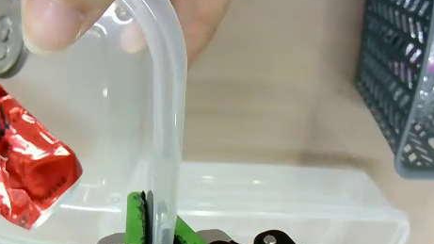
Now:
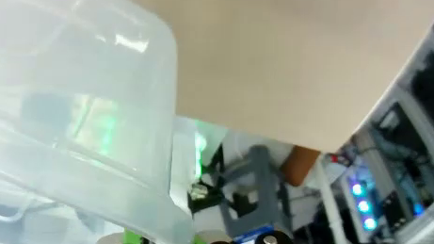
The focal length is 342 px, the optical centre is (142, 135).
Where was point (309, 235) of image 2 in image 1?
out of view
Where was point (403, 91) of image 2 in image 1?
out of view
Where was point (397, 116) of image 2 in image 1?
out of view
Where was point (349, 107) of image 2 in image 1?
[428, 239]
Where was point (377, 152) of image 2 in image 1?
out of view
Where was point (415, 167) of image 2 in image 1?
out of view
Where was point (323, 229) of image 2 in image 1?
out of view
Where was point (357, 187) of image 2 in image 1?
out of view
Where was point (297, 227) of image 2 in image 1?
out of view
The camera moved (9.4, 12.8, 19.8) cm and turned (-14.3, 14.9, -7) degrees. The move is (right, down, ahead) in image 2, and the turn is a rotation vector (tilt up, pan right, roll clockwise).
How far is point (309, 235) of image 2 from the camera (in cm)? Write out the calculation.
Same point in image 1: out of view, so can't triangulate
Depth by eye ≈ 204.5 cm
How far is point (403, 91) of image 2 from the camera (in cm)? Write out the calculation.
Same point in image 1: out of view, so can't triangulate
Depth by eye ≈ 118.3 cm
